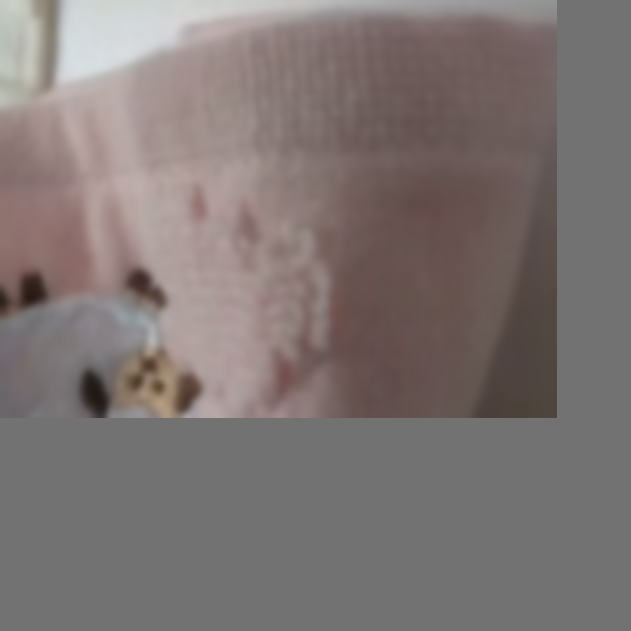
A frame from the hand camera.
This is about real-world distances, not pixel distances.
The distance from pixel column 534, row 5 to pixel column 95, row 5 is 9.9 cm.
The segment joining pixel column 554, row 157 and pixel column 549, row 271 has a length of 1.8 cm.
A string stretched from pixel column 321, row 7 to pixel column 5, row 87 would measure 9.3 cm.
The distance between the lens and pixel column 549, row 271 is 14.8 cm.
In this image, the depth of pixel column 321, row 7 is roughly 17.1 cm.
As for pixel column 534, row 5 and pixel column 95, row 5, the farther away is pixel column 95, row 5.
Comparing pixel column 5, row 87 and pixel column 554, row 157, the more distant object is pixel column 5, row 87.
